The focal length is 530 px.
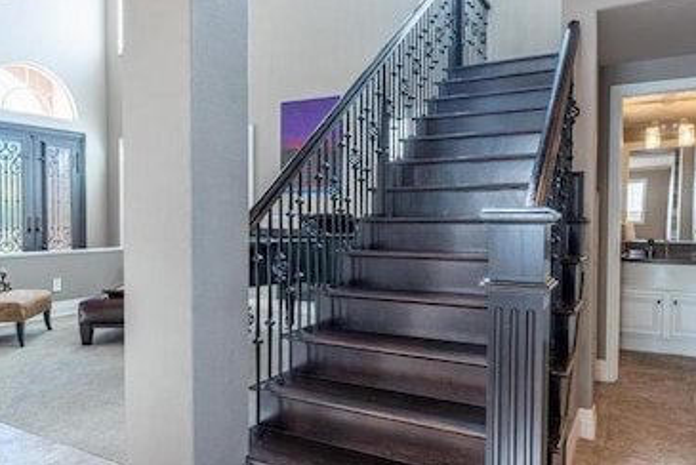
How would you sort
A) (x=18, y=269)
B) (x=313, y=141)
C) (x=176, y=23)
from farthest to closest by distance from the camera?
(x=18, y=269) → (x=313, y=141) → (x=176, y=23)

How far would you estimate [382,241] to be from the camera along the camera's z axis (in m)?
3.27

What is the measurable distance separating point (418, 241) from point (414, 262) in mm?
271

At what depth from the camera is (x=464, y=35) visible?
5236 millimetres

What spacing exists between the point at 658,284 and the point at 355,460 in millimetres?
3850

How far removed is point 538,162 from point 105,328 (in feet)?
15.0

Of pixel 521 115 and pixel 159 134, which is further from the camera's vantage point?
pixel 521 115

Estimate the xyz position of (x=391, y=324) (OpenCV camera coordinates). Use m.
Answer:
(0.22, 0.47, 2.72)

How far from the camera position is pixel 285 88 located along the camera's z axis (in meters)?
6.77

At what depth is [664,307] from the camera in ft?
16.0

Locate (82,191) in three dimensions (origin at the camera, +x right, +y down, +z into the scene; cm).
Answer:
(-408, -63, 806)

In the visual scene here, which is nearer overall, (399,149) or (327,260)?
(327,260)

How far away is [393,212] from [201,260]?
1.84 metres

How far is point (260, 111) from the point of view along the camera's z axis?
6950 mm

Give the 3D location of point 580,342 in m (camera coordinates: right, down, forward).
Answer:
(1.25, 0.59, 2.90)

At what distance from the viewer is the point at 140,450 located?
2.07m

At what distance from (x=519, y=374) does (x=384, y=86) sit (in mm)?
2607

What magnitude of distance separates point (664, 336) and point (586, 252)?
2.58 m

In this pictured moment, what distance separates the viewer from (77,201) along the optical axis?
26.2 feet

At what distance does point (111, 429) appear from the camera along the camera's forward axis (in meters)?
3.02

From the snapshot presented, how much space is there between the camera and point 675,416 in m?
3.40

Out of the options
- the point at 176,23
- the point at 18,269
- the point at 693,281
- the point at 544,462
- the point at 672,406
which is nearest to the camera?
the point at 544,462

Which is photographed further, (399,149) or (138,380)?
(399,149)
